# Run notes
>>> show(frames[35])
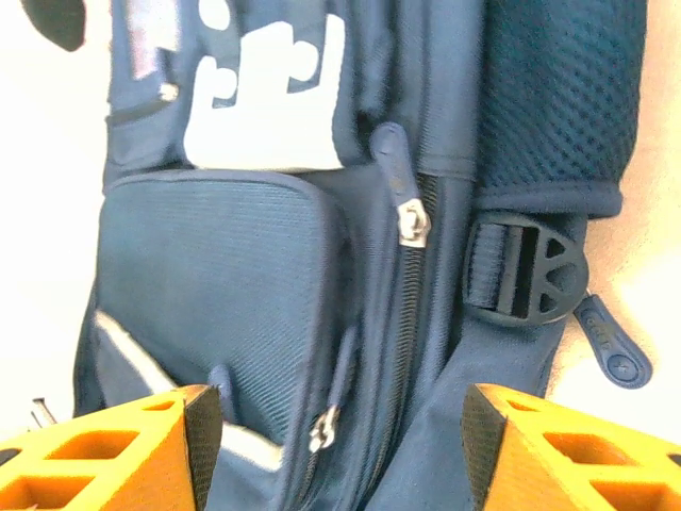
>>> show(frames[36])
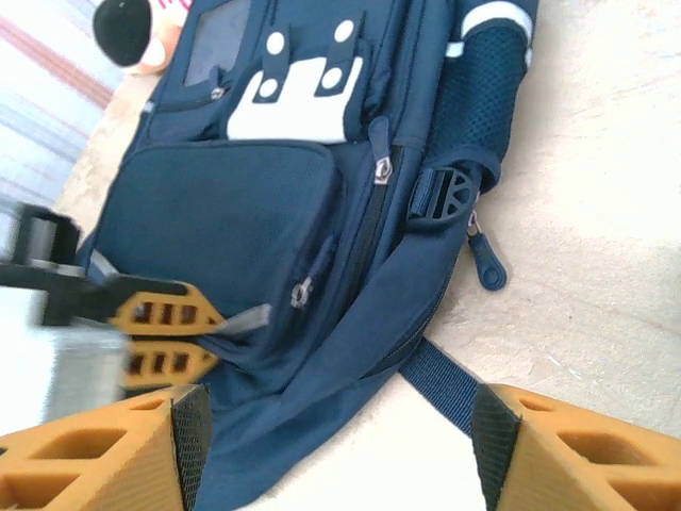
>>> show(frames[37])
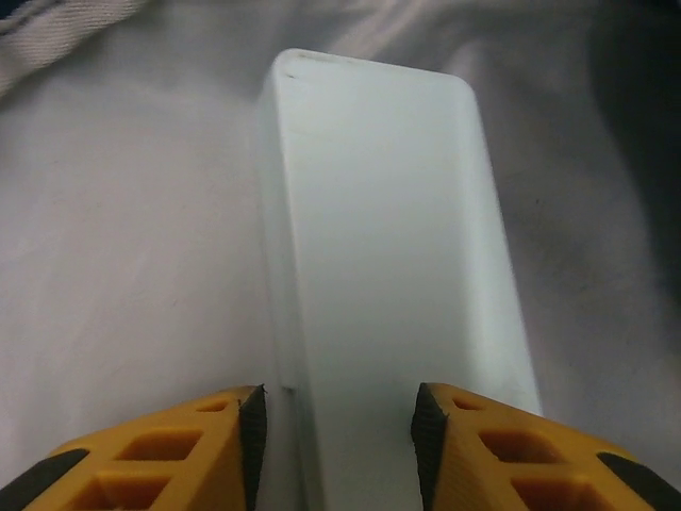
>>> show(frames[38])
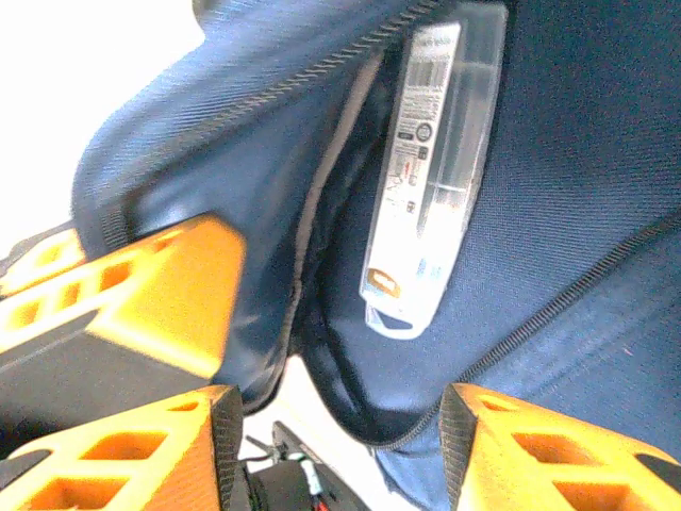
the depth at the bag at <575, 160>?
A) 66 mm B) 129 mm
B
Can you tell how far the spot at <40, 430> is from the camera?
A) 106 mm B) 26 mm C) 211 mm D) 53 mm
A
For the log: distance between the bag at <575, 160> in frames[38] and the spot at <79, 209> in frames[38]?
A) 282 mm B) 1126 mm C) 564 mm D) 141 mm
D
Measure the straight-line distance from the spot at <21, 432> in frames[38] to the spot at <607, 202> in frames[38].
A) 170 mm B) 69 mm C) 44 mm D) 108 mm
A
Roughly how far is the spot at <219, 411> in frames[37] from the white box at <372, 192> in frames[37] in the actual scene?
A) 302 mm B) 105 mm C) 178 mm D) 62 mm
D
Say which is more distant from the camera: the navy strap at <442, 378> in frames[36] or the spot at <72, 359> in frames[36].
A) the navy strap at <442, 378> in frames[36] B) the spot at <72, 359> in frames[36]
A
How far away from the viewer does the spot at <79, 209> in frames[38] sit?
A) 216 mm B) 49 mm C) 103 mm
C
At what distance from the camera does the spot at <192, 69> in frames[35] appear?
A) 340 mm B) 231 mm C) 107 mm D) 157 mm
B
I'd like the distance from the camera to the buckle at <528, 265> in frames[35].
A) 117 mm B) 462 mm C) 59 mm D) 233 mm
A
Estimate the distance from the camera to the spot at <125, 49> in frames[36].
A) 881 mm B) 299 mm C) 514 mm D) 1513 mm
C
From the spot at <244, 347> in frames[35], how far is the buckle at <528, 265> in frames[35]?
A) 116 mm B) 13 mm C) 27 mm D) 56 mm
A
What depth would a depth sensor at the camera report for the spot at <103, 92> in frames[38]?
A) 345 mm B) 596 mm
B
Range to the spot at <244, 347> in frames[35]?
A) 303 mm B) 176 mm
B
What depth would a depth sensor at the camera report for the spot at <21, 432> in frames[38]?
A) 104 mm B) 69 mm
A
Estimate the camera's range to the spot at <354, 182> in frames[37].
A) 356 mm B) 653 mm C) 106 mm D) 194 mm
C
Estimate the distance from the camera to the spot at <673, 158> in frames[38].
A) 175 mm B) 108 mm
B
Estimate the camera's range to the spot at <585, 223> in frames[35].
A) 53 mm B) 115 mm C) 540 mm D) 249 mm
B
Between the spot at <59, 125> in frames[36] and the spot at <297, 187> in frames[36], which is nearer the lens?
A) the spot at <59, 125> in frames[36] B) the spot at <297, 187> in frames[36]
B
